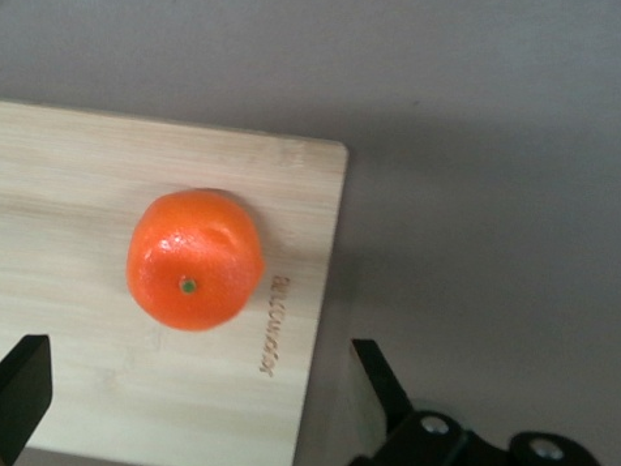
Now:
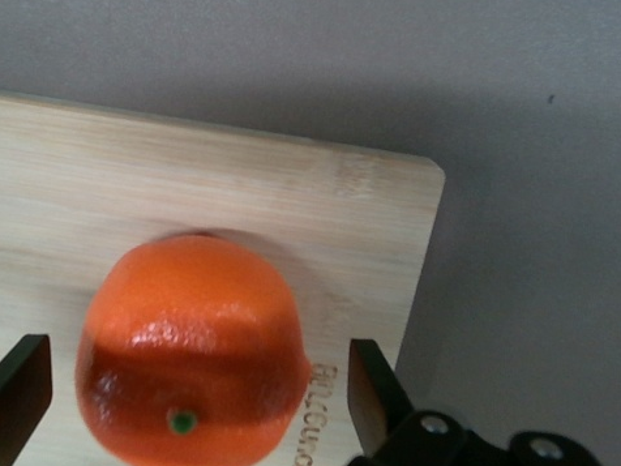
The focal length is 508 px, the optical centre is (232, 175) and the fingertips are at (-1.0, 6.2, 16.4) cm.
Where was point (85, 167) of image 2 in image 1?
[127, 152]
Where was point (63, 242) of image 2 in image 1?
[114, 199]
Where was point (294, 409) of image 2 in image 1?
[253, 284]
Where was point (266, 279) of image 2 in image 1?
[237, 212]
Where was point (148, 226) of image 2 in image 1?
[166, 188]
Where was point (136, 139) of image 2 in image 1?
[158, 134]
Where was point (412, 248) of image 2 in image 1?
[330, 198]
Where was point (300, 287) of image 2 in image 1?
[262, 224]
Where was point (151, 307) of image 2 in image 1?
[170, 225]
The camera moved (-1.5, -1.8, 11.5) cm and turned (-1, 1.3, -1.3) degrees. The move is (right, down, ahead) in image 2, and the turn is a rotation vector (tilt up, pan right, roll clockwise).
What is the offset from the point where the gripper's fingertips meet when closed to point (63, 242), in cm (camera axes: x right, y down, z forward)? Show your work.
Match in image 1: (114, 199)
Lens distortion: small
Without the rotation = (114, 199) rotated by (1, -1.3, 1.3) degrees = (101, 187)
Disparity in y = 187 − 242 = -55 px
Pixels from centre = 187 − 175 = 12 px
Depth = (focal length × move down − pixels from centre × move ahead) ÷ disparity = (508 × (-1.8) − 12 × 11.5) ÷ (-55) = (-914.4 − 138) ÷ (-55) = -1052.4 ÷ (-55) = 19.1 cm
Right of the camera = (x − centre x) × depth ÷ focal length = (63 − 232) × 19.1 ÷ 508 = -6.4 cm
Down from the camera = (y − centre y) × depth ÷ focal length = (242 − 175) × 19.1 ÷ 508 = 2.5 cm
From the fingertips = (right, down, depth) − fingertips = (-6.4, 2.5, 19.1) − (-1.0, 6.2, 16.4) = (-5.4, -3.7, 2.7) cm
Between the fingers? no
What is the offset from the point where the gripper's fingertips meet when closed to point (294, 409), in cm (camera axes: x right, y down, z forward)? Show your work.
Match in image 1: (253, 284)
Lens distortion: small
Without the rotation = (253, 284) rotated by (1, -1.3, 1.3) degrees = (239, 275)
Disparity in y = 275 − 409 = -134 px
Pixels from centre = 275 − 175 = 100 px
Depth = (focal length × move down − pixels from centre × move ahead) ÷ disparity = (508 × (-1.8) − 100 × 11.5) ÷ (-134) = (-914.4 − 1150) ÷ (-134) = -2064.4 ÷ (-134) = 15.4 cm
Right of the camera = (x − centre x) × depth ÷ focal length = (294 − 232) × 15.4 ÷ 508 = 1.9 cm
Down from the camera = (y − centre y) × depth ÷ focal length = (409 − 175) × 15.4 ÷ 508 = 7.1 cm
From the fingertips = (right, down, depth) − fingertips = (1.9, 7.1, 15.4) − (-1.0, 6.2, 16.4) = (2.9, 0.9, -1.0) cm
Between the fingers? maybe
